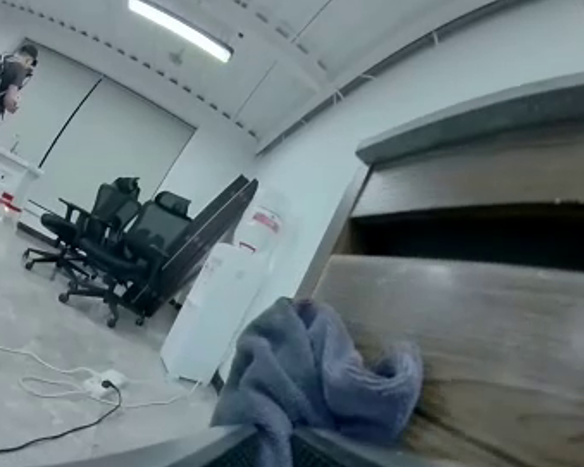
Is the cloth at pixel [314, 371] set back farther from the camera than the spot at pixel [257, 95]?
No.

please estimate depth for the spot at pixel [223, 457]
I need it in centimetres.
The camera is 6.1 centimetres from the spot at pixel [223, 457].

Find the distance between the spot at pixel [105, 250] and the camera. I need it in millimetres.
1498 millimetres, roughly.

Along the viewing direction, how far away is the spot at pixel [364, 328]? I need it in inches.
Approximately 4.2 inches.

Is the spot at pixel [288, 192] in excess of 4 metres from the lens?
No.

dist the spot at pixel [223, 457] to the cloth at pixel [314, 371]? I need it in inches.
About 1.9 inches.

